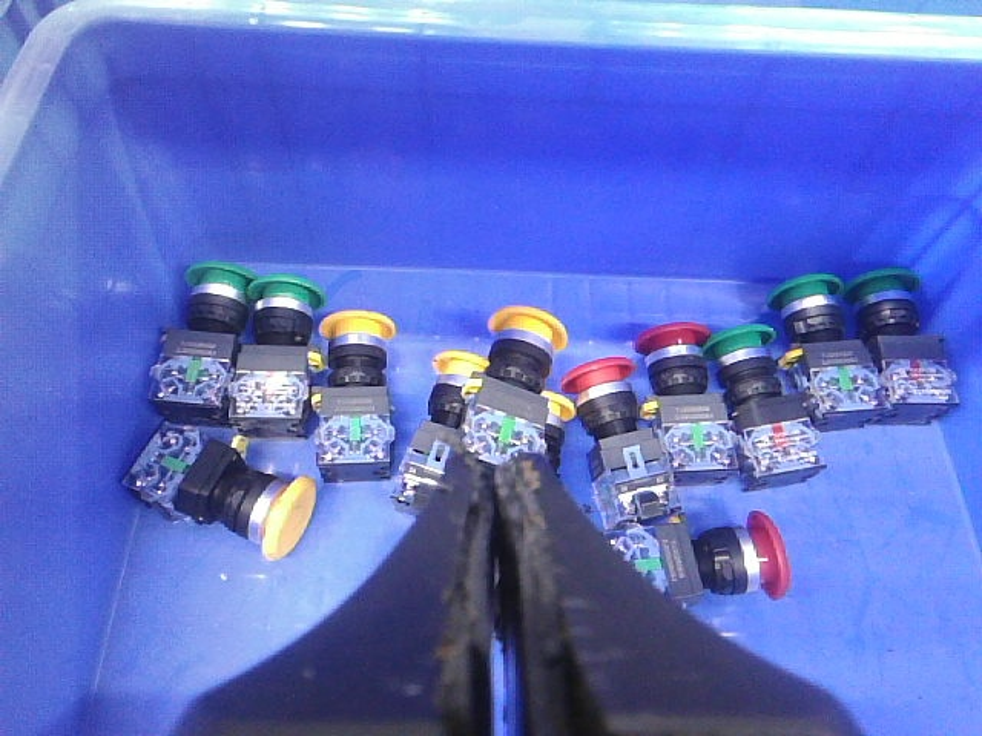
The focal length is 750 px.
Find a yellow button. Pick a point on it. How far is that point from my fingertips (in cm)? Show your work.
Where the fingertips would meet: at (489, 551), depth ≈ 11.6 cm
Yellow button: at (353, 321), depth ≈ 37.0 cm
Ahead = object depth − fingertip depth = 37.0 − 11.6 = 25.4 cm
Right of the fingertips ≈ -6.8 cm
Down from the fingertips ≈ -4.1 cm
Total distance = √(ahead² + right² + down²) = √(25.4² + (-6.8)² + (-4.1)²) = 26.6 cm
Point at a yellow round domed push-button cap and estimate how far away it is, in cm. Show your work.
Location: (292, 509)
Edges: (274, 560), (302, 475)
Apparent span = √((302 − 274)² + (560 − 475)²) = 89 px
Physical span ≈ 3.7 cm
Depth = focal length × physical span / apparent span = 750 × 3.7 / 89 = 31.2 cm
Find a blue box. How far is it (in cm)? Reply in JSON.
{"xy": [625, 167], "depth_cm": 35.3}
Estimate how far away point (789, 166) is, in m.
0.354
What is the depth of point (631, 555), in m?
0.332
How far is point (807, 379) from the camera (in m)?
0.378
